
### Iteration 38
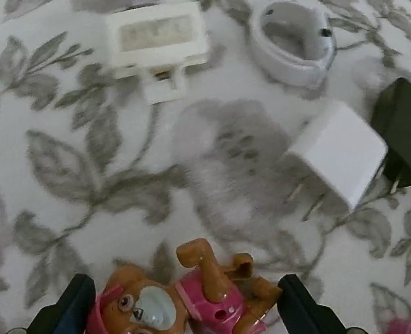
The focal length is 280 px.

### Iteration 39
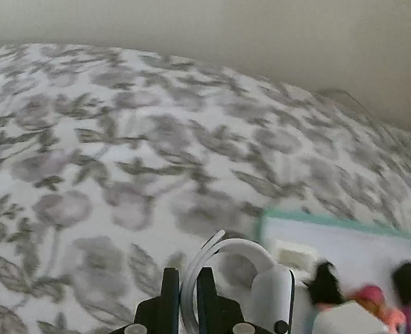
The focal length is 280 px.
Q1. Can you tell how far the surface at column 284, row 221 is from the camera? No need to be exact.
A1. approx. 30 centimetres

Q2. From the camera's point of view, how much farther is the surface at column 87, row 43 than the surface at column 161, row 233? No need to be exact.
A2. approx. 22 centimetres

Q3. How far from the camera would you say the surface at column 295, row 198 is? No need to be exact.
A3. approx. 34 centimetres

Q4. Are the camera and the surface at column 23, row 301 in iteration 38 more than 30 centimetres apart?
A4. nope

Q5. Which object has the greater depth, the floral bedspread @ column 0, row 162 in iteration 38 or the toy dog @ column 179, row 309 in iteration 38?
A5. the floral bedspread

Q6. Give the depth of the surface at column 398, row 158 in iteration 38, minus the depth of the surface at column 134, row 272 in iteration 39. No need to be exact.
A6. -12 centimetres

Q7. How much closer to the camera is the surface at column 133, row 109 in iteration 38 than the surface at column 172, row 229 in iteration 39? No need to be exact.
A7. 14 centimetres

